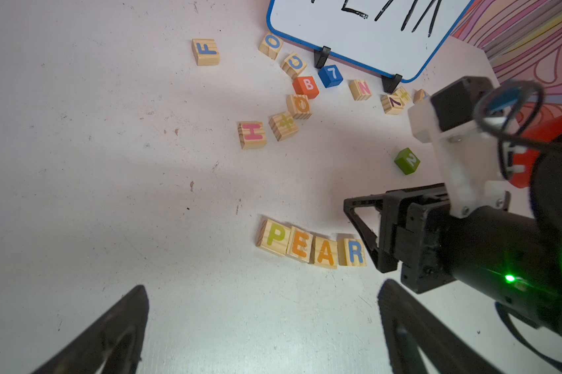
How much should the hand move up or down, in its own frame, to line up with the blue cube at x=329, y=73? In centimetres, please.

Move 6.0 cm up.

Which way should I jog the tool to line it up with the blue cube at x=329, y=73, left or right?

I'm going with right.

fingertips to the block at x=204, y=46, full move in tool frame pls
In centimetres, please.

Move the gripper 6.5 cm to the left, 9.5 cm up and 26.6 cm forward.

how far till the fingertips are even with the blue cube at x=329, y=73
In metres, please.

0.322 m along the approach axis.

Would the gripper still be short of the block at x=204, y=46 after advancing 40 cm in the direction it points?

no

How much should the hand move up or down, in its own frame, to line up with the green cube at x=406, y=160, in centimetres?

Move the gripper 5.3 cm down.

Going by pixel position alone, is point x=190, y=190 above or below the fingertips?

In the photo, point x=190, y=190 is above the fingertips.

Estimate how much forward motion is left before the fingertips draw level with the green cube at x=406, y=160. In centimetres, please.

Around 25.7 cm forward.

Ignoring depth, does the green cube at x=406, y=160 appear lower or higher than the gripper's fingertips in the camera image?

The green cube at x=406, y=160 is higher in the camera image.

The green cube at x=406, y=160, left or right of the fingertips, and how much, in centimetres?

My estimate is 24.1 cm to the right.

